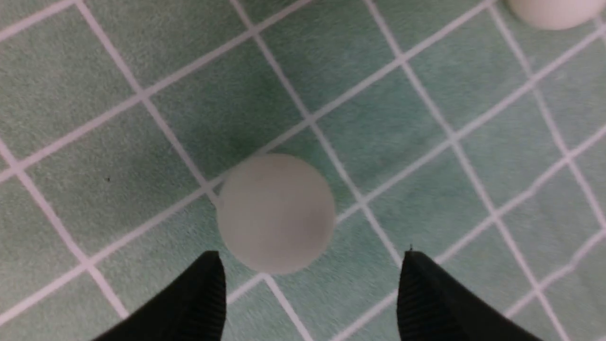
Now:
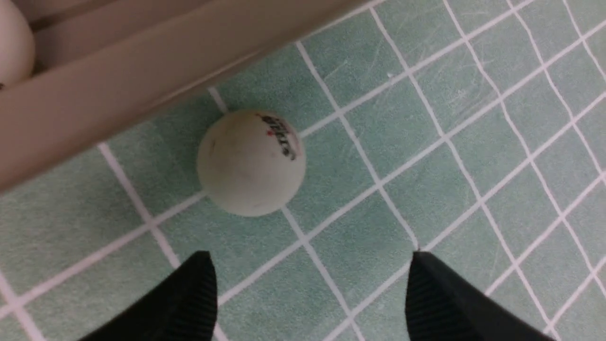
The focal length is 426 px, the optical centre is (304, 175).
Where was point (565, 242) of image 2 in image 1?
out of view
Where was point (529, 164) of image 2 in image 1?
out of view
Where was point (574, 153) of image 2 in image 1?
out of view
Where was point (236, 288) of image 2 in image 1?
[422, 43]
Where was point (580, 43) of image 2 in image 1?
out of view
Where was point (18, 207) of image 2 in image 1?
out of view
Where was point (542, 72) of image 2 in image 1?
out of view
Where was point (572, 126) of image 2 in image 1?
out of view
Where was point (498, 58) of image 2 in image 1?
out of view
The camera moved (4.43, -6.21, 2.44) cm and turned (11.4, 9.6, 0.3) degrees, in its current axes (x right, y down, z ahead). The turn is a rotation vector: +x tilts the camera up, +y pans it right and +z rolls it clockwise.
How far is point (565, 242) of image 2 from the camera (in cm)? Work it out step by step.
Same point in image 1: out of view, so can't triangulate
Depth: about 25.3 cm
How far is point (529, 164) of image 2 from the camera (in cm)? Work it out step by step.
Same point in image 1: out of view, so can't triangulate
Depth: about 25.3 cm
